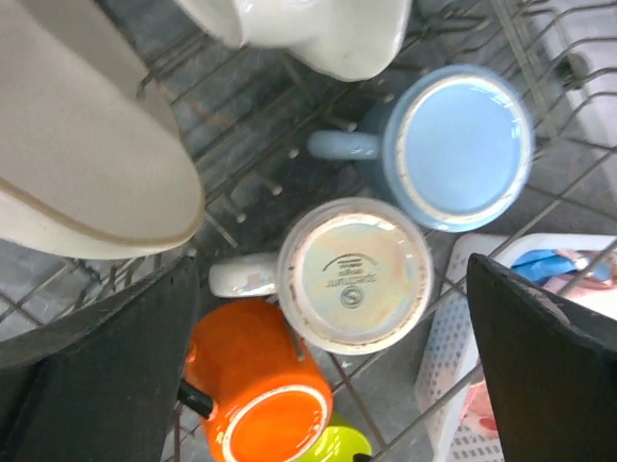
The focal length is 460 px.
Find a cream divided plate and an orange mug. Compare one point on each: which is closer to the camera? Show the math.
Cream divided plate: at (30, 111), depth ≈ 16.7 cm
Orange mug: at (256, 392), depth ≈ 27.0 cm
Comparison: 16.7 < 27.0
Answer: cream divided plate
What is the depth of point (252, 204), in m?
0.373
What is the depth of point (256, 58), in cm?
33.9
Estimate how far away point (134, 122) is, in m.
0.228
